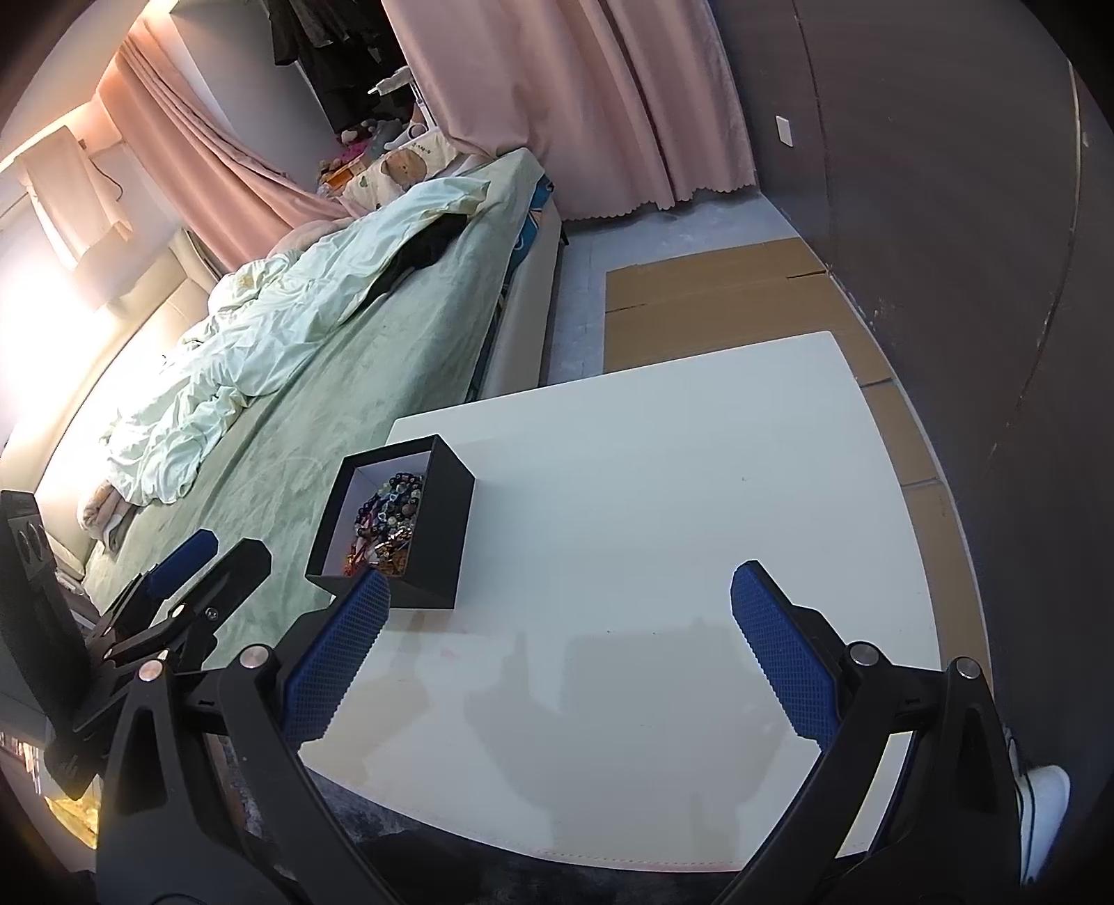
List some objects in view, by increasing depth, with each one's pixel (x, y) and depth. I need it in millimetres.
- black open box: [429, 579], 270 mm
- light green blanket: [416, 349], 577 mm
- brown cardboard sheet: [911, 459], 610 mm
- light green blanket: [268, 318], 878 mm
- brown cardboard sheet: [702, 319], 1058 mm
- brown cardboard sheet: [629, 287], 1272 mm

